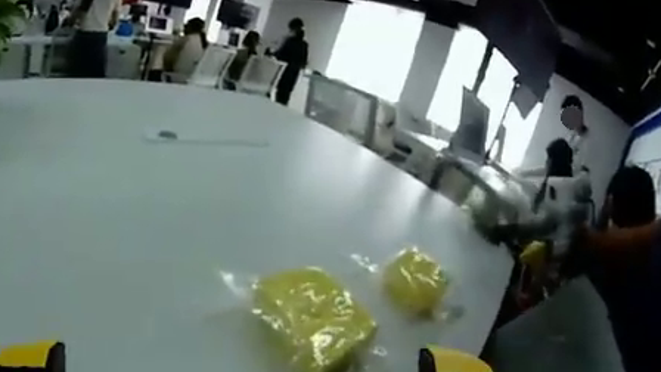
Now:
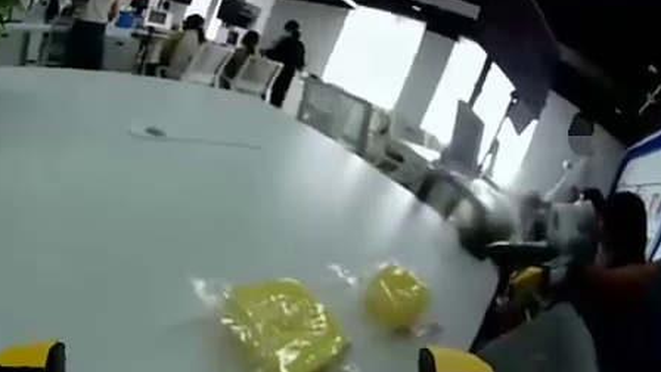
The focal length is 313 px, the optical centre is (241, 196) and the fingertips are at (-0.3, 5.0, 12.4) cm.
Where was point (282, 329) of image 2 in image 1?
[312, 316]
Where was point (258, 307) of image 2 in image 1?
[287, 296]
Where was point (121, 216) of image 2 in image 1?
[140, 217]
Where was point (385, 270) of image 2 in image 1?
[404, 257]
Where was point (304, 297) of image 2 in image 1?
[330, 284]
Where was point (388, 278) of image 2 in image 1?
[408, 264]
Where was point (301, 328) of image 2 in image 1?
[330, 314]
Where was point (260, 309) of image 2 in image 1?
[288, 298]
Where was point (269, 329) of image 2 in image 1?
[299, 317]
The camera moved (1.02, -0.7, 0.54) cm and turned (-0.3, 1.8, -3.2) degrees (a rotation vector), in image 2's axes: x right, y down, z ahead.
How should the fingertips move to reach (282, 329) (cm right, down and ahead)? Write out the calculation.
In image 1: (312, 316)
Lens distortion: too large to triangulate
Depth ≈ 21.4 cm
Right of the camera ≈ 3.0 cm
Down from the camera ≈ 9.7 cm
From the fingertips = (right, down, depth) − fingertips = (3.0, 9.7, 21.4) − (-0.3, 5.0, 12.4) = (3.3, 4.7, 9.0) cm
Would the fingertips close on that exact spot? no
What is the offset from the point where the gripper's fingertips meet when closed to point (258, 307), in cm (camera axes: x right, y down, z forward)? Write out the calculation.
In image 1: (287, 296)
Lens distortion: small
Corrected for the turn = (287, 296) rotated by (0.3, -1.8, 3.2) degrees = (271, 296)
Shift in x = 271 − 258 = 13 px
Pixels from centre = 271 − 241 = 30 px
Depth = (focal length × move right − pixels from centre × move ahead) / shift = (313 × 1.02 − 30 × 0.54) / 13 = (319.26 − 16.2) / 13 = 303.06 / 13 = 23.3 cm
Right of the camera ≈ 1.4 cm
Down from the camera ≈ 8.6 cm
From the fingertips = (right, down, depth) − fingertips = (1.4, 8.6, 23.3) − (-0.3, 5.0, 12.4) = (1.7, 3.6, 10.9) cm
Would the fingertips close on that exact spot? no
